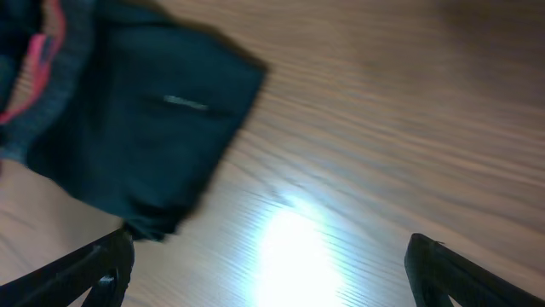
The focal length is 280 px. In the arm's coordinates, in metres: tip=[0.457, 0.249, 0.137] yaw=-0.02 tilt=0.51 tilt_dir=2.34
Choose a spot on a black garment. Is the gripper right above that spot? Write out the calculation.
Black garment: at (129, 149)
Going straight down, the gripper lands at: (336, 182)
Error right in the picture ≈ -0.226 m
Error up in the picture ≈ 0.020 m
Picture right, in the arm's axes = (cos(yaw), sin(yaw)) = (cos(-0.02), sin(-0.02)) = (1.000, -0.020)
Picture up, in the arm's axes = (-sin(yaw), cos(yaw)) = (0.020, 1.000)
Move = error right * picture right + error up * picture up = -0.226 * (1.000, -0.020) + 0.020 * (0.020, 1.000) = (-0.226, 0.025) m
Goal = tip + move = (0.457, 0.249) + (-0.226, 0.025) = (0.231, 0.274) m
Distance to move = sqrt((-0.226)^2 + 0.025^2) = 0.227 m
Lined up (within 0.02 m)? 0.227 >= 0.02, so no
